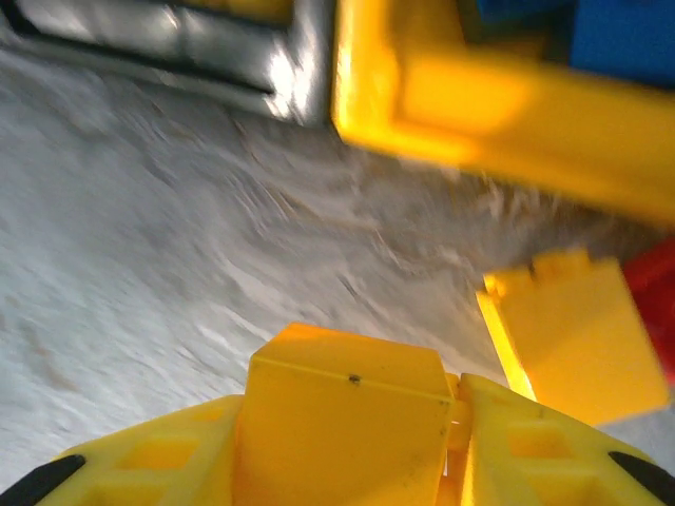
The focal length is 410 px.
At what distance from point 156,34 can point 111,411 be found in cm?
13.5

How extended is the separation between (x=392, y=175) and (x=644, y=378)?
9.3cm

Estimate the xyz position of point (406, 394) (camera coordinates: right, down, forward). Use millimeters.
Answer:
(11, 24, 70)

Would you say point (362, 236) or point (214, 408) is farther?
point (362, 236)

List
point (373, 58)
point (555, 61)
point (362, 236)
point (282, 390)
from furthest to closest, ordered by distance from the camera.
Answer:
1. point (362, 236)
2. point (555, 61)
3. point (373, 58)
4. point (282, 390)

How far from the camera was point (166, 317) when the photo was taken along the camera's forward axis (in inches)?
6.11

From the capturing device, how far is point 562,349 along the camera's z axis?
4.16 inches

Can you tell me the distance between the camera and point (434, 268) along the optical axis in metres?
0.142

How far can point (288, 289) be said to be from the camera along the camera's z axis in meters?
0.149

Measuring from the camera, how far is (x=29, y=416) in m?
0.162

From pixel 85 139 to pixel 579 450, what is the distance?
0.185 m

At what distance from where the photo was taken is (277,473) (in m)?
0.074

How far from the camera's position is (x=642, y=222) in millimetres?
133

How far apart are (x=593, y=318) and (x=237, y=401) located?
89 mm

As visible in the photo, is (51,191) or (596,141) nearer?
(596,141)

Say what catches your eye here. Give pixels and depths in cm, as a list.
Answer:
- yellow Lego brick (343,423): 7.1 cm
- yellow bin (506,105): 9.9 cm

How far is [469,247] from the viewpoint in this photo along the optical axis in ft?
0.460

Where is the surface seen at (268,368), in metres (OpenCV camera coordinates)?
(-0.012, 0.020, 0.073)
